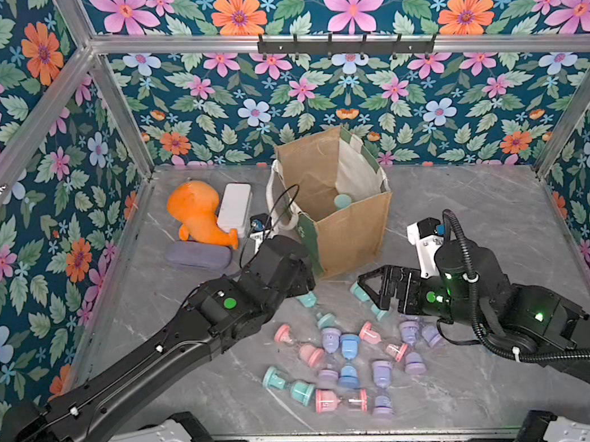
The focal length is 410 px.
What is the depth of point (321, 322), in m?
0.892
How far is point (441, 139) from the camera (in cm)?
119.2
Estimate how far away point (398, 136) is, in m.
1.184
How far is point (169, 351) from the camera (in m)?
0.472
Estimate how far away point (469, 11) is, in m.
0.908
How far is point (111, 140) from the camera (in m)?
1.094
